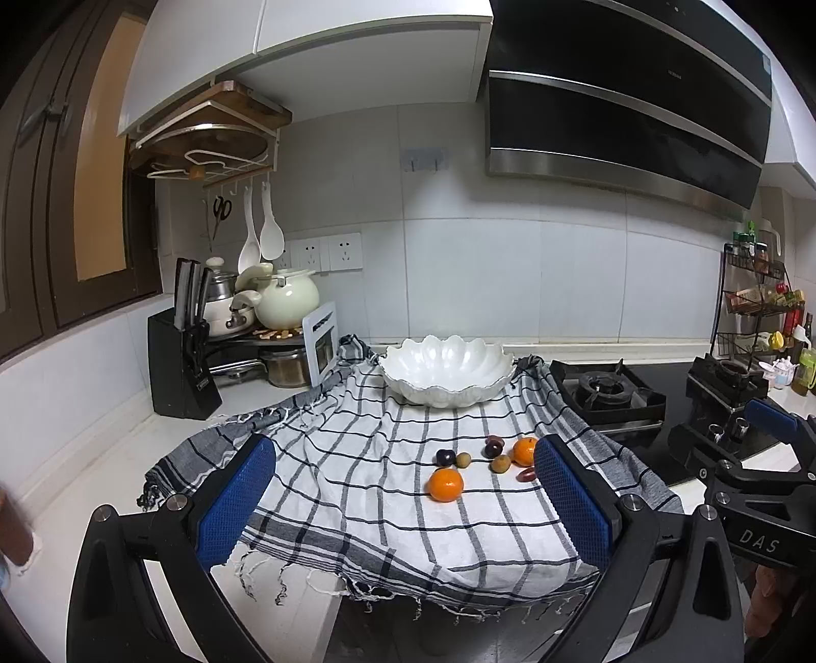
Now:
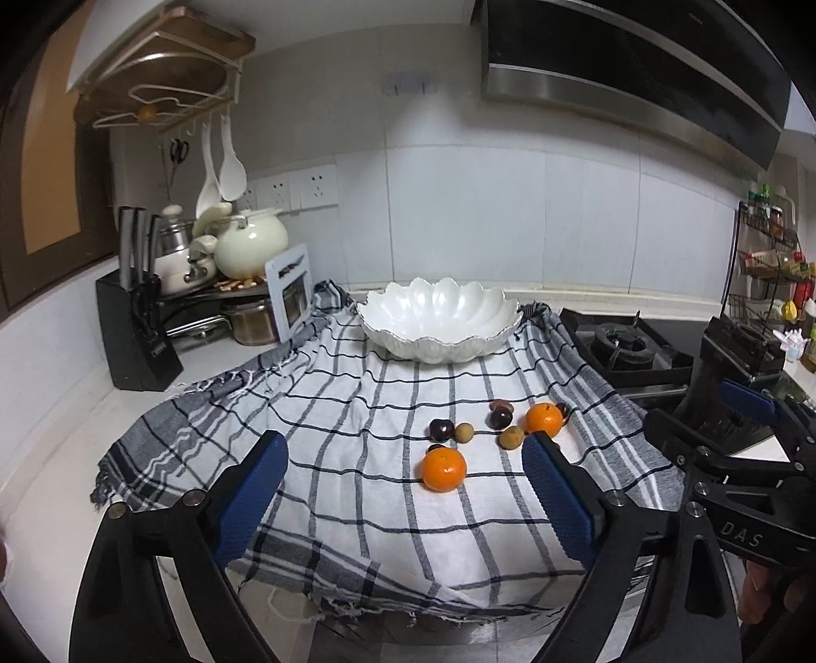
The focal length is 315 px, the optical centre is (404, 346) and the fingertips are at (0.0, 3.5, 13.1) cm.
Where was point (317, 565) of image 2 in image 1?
[347, 551]
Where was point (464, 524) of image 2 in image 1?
[460, 524]
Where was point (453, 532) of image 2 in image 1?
[452, 530]
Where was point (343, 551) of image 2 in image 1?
[367, 540]
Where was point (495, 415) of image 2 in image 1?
[489, 447]
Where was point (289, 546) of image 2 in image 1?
[325, 538]
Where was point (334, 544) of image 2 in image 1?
[361, 536]
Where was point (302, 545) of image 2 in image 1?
[335, 537]
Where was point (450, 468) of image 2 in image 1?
[450, 483]
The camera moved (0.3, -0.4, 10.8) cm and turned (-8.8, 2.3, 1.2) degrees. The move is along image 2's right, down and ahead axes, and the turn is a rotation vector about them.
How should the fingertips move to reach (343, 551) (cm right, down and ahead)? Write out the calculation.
Match in image 1: (367, 540)
Lens distortion: large, but it mostly cancels out here
With the camera's turn undone = (367, 540) rotated by (8.8, -2.3, -1.2) degrees = (361, 480)
Shift in y = 480 - 551 = -71 px
Pixels from centre = 480 - 346 = 134 px
Depth = (focal length · move down - pixels from centre · move ahead) / shift = (315 · (-0.4) - 134 · 10.8) / (-71) = (-126 - 1447.2) / (-71) = -1573.2 / (-71) = 22.2 cm
Right of the camera ≈ -5.2 cm
Down from the camera ≈ 17.3 cm
Offset = (right, down, depth) - fingertips = (-5.2, 17.3, 22.2) - (0.0, 3.5, 13.1) = (-5.2, 13.8, 9.1) cm
Would the fingertips close on that exact spot? no
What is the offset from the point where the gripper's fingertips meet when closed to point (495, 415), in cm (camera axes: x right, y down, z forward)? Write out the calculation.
Match in image 1: (489, 447)
Lens distortion: too large to triangulate
Estimated depth ≈ 35.7 cm
Right of the camera ≈ 10.9 cm
Down from the camera ≈ 8.3 cm
Offset = (right, down, depth) - fingertips = (10.9, 8.3, 35.7) - (0.0, 3.5, 13.1) = (10.9, 4.8, 22.6) cm
Would the fingertips close on that exact spot? no
